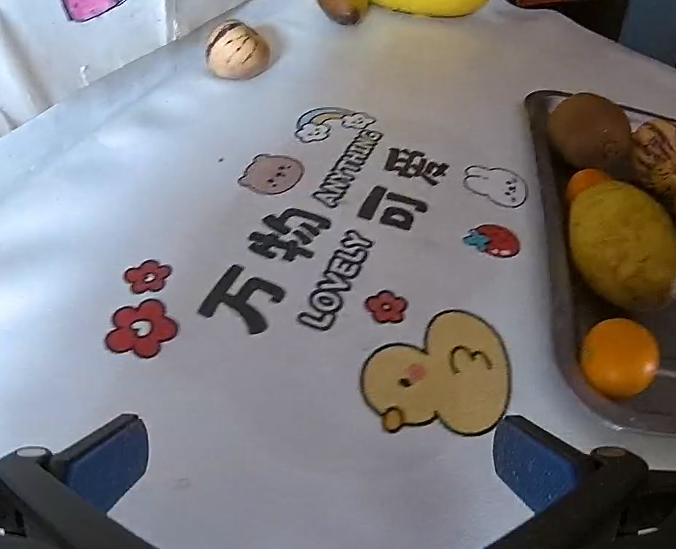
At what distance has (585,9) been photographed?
3.623 feet

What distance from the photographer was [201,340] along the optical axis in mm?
214

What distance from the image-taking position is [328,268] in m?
0.250

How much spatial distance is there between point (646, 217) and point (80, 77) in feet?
1.013

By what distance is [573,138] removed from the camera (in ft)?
1.027

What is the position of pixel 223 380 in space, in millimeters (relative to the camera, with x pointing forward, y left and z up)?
(202, 44, -40)

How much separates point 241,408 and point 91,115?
224 mm

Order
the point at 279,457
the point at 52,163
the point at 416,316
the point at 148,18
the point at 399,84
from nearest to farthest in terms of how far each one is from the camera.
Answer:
1. the point at 279,457
2. the point at 416,316
3. the point at 52,163
4. the point at 148,18
5. the point at 399,84

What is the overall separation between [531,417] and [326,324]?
0.093 m

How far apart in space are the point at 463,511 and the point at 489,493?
13 millimetres

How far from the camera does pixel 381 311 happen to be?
0.769 feet

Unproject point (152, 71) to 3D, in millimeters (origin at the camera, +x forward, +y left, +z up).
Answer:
(350, 130, 145)

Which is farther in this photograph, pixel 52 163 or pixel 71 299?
pixel 52 163

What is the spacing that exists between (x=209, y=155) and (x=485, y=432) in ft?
0.711

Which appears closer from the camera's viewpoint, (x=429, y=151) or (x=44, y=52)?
(x=44, y=52)

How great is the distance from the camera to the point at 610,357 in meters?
0.197

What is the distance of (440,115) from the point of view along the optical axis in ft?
1.203

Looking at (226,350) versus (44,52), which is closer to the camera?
(226,350)

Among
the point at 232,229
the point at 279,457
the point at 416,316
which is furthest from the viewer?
the point at 232,229

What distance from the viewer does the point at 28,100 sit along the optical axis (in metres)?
0.237

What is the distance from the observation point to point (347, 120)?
349 millimetres

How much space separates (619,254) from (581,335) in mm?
41

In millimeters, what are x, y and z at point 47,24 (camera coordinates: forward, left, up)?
(245, 158, 139)
